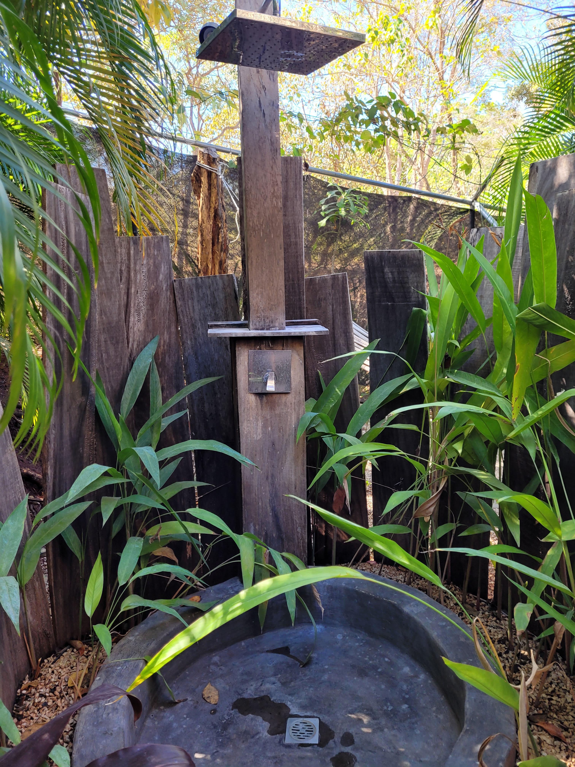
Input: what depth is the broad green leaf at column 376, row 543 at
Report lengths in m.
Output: 1.60 meters, roughly.
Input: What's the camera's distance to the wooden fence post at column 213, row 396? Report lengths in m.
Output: 2.87 meters.
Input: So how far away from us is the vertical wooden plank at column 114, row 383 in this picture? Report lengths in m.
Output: It's roughly 2.59 meters from the lens.
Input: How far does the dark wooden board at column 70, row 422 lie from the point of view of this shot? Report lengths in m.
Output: I'd estimate 2.46 meters.
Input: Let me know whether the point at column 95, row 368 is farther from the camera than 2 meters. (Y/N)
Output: Y.
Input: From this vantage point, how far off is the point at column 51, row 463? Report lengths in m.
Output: Somewhere near 2.43 meters.
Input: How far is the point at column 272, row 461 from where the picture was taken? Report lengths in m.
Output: 2.65 meters, roughly.
